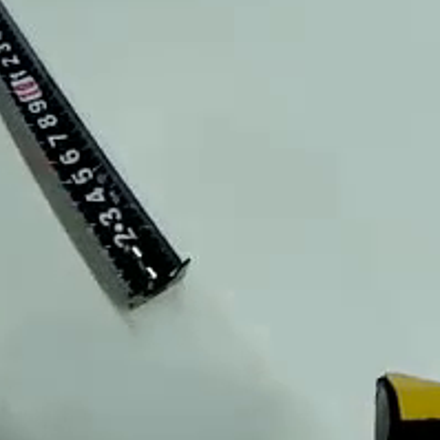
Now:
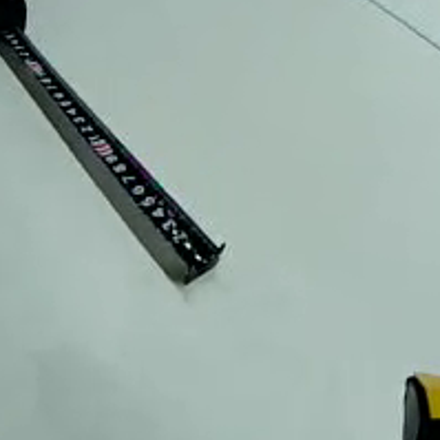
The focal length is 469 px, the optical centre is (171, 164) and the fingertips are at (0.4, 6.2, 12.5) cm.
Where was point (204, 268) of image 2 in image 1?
[160, 287]
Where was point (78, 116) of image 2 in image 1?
[3, 41]
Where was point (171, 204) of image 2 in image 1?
[116, 183]
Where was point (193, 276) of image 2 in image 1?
[143, 295]
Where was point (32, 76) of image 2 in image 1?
out of view
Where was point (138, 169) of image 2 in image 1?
[74, 124]
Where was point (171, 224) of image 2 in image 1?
[114, 215]
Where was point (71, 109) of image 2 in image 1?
out of view
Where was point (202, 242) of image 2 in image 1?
[159, 249]
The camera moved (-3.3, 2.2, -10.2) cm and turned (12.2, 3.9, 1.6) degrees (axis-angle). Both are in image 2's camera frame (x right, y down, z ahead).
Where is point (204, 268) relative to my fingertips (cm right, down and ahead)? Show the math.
Same point in image 1: (160, 287)
Lens distortion: small
With the camera's turn undone = (160, 287) rotated by (-12.2, -3.9, -1.6) degrees = (131, 403)
Shift in y = 403 − 268 = 135 px
Pixels from centre = 403 − 164 = 239 px
Depth = (focal length × move down − pixels from centre × move ahead) / shift = (469 × 2.2 − 239 × (-10.2)) / 135 = (1031.8 − (-2437.8)) / 135 = 3469.6 / 135 = 25.7 cm
Right of the camera = (x − centre x) × depth / focal length = (204 − 171) × 25.7 / 469 = 1.8 cm
Down from the camera = (y − centre y) × depth / focal length = (268 − 164) × 25.7 / 469 = 5.7 cm
Offset = (right, down, depth) − fingertips = (1.8, 5.7, 25.7) − (0.4, 6.2, 12.5) = (1.4, -0.5, 13.2) cm
Would the fingertips close on that exact spot? no
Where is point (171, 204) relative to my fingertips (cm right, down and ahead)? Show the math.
Same point in image 1: (116, 183)
Lens distortion: small
With the camera's turn undone = (116, 183) rotated by (-12.2, -3.9, -1.6) degrees = (83, 288)
Shift in x = 83 − 171 = -88 px
Pixels from centre = 83 − 171 = -88 px
Depth = (focal length × move right − pixels from centre × move ahead) / shift = (469 × (-3.3) − (-88) × (-10.2)) / (-88) = (-1547.7 − 897.6) / (-88) = -2445.3 / (-88) = 27.8 cm
Right of the camera = (x − centre x) × depth / focal length = (171 − 171) × 27.8 / 469 = 0.0 cm
Down from the camera = (y − centre y) × depth / focal length = (204 − 164) × 27.8 / 469 = 2.4 cm
Offset = (right, down, depth) − fingertips = (0.0, 2.4, 27.8) − (0.4, 6.2, 12.5) = (-0.4, -3.8, 15.3) cm
Would the fingertips close on that exact spot? no
